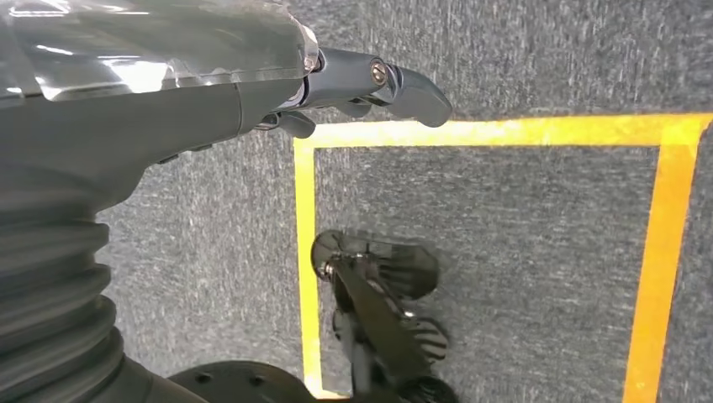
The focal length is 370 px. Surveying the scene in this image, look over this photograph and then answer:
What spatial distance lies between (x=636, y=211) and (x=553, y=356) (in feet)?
0.645

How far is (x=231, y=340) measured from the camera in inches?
24.51

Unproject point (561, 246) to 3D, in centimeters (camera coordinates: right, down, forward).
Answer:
(23.6, 4.8, 41.7)

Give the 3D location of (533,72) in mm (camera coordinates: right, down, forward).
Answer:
(194, -145, 396)

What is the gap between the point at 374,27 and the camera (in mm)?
446

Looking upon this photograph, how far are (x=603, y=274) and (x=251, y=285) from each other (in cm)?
48.4

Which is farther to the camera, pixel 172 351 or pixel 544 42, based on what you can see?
pixel 172 351

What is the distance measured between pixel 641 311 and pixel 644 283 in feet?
0.111

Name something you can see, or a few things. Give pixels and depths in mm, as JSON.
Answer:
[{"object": "grey carpet", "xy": [504, 251], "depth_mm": 441}]

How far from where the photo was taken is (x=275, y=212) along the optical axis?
1.788 feet

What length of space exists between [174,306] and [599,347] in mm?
659

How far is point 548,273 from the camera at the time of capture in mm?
428

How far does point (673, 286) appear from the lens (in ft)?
1.264

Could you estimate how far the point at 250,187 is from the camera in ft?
1.809

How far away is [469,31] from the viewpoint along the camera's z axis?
41.1 cm

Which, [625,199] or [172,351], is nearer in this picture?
[625,199]

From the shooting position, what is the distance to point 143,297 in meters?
0.681
